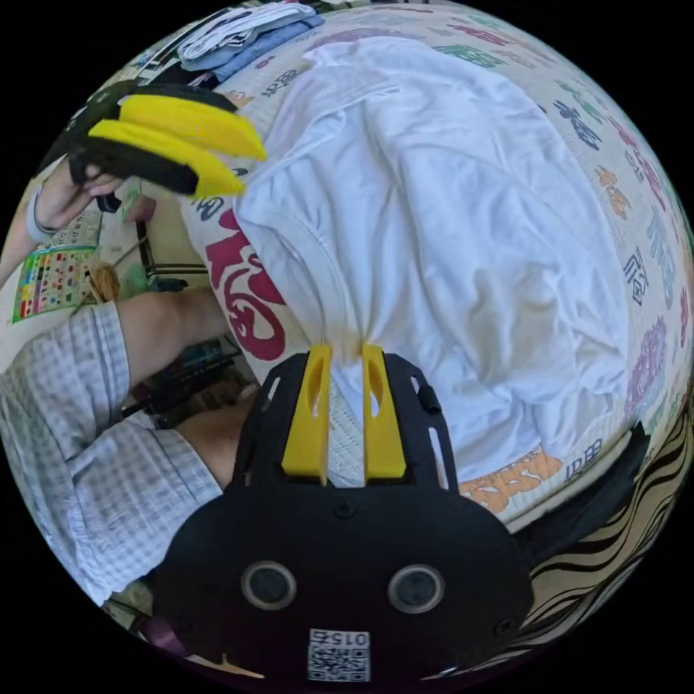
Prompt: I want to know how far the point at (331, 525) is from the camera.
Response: 1.6 in

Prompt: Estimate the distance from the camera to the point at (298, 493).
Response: 1.9 in

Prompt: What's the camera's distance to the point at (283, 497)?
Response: 1.8 in

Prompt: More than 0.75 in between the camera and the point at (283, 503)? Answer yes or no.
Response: yes

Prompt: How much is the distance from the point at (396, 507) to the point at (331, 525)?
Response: 0.7 in

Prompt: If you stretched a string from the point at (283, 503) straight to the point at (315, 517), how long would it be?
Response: 0.4 in

